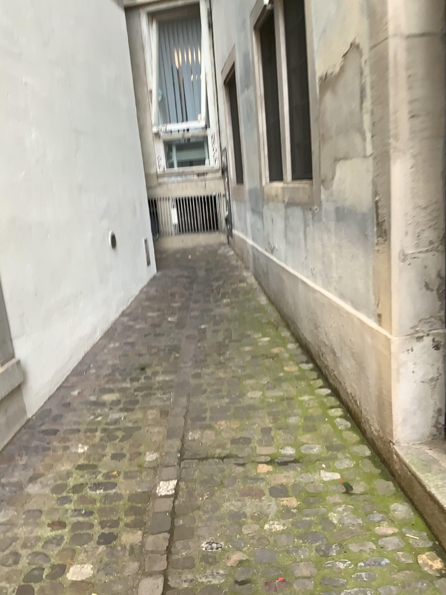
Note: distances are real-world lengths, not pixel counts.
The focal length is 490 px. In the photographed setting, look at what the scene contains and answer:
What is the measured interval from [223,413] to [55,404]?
1017 millimetres

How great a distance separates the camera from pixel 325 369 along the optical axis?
3047 millimetres

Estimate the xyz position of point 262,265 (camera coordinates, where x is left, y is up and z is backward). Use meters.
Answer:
(-0.39, 0.25, -4.78)

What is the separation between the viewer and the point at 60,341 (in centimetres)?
331

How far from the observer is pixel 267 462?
2.28 metres

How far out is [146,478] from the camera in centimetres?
224

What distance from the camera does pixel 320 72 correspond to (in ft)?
8.32

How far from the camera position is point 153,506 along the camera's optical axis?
207 cm

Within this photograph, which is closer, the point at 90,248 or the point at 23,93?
the point at 23,93

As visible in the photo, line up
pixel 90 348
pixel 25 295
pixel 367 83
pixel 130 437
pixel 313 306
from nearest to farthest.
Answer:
pixel 367 83 → pixel 130 437 → pixel 25 295 → pixel 313 306 → pixel 90 348

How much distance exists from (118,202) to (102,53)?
54.7 inches

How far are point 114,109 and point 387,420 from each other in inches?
160

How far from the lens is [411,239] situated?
1.90m

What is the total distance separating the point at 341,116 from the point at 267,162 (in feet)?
6.68

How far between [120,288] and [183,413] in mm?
2160

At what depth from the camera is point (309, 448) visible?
7.72ft

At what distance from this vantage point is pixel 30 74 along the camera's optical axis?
3100mm

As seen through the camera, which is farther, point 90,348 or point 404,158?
point 90,348

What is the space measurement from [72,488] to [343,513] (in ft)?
3.87

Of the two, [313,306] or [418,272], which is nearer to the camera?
[418,272]

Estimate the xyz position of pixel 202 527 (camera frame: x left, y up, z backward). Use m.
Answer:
(0.08, -0.93, -1.94)

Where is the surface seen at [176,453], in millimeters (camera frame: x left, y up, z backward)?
(222, -792, -2412)

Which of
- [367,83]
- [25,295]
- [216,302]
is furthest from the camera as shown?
[216,302]
